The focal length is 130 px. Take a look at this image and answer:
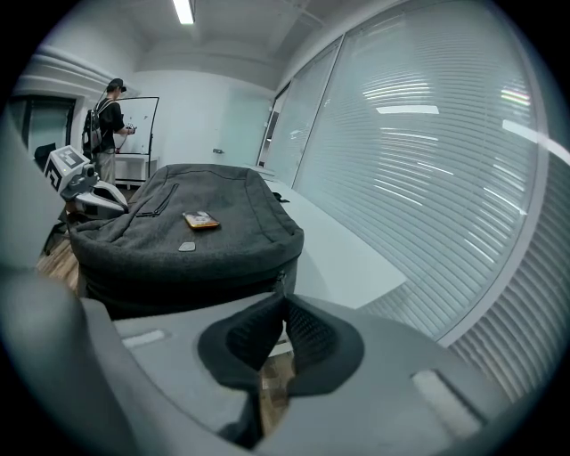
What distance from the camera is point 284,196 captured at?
694mm

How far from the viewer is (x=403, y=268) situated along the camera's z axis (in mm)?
331

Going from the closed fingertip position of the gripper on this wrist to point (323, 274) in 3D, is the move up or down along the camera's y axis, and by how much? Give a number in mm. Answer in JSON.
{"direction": "down", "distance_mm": 34}

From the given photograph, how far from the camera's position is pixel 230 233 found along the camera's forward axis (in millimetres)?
192

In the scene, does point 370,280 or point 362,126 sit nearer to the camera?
point 370,280

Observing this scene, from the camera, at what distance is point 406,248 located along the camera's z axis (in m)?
0.331

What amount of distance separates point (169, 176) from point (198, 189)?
10.8cm

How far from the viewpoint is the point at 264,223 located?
236 millimetres

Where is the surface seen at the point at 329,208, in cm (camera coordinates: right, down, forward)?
(22.5, -8.9, 66.7)

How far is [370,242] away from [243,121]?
306.7 cm

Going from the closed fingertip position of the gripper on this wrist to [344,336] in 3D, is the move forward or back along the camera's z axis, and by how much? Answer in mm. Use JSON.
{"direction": "back", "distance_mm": 60}

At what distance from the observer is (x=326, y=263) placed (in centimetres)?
26.4

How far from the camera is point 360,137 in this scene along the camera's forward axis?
504 mm

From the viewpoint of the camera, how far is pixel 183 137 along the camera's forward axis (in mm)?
1970

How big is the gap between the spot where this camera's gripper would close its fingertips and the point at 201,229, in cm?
14.9

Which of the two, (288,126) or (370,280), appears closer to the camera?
(370,280)

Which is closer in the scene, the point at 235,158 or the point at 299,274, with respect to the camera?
the point at 299,274

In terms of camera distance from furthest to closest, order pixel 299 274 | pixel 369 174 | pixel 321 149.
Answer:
pixel 321 149 → pixel 369 174 → pixel 299 274

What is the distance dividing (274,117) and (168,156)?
2336mm

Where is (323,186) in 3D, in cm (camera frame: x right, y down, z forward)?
(21.1, -22.3, 72.4)

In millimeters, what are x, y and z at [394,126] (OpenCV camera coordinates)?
(411, -382, 356)

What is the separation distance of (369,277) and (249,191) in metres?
0.359

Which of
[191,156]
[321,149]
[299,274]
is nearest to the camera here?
[299,274]

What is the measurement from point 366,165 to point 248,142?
2744mm

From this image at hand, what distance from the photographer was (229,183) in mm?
348

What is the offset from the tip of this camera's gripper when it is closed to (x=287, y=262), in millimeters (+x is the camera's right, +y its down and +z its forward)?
(8, -15, 31)

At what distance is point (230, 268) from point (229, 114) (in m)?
3.202
